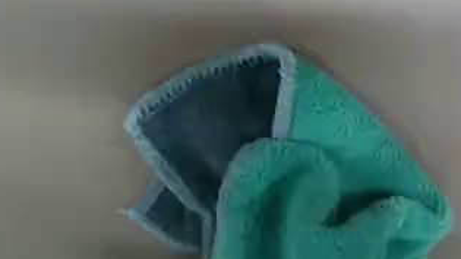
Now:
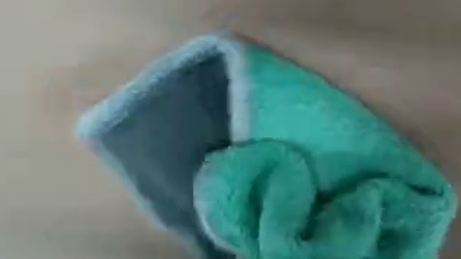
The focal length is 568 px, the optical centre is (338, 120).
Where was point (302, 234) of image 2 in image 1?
moved
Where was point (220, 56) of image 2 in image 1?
moved
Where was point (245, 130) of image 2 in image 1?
moved
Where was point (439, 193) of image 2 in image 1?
moved
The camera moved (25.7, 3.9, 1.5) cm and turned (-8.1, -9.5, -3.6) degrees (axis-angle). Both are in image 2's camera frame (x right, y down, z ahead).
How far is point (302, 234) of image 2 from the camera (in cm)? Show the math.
Same point in image 1: it moved, so can't triangulate
Estimated depth: about 13.1 cm
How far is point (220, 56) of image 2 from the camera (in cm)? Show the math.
Same point in image 1: it moved, so can't triangulate
Estimated depth: about 15.3 cm
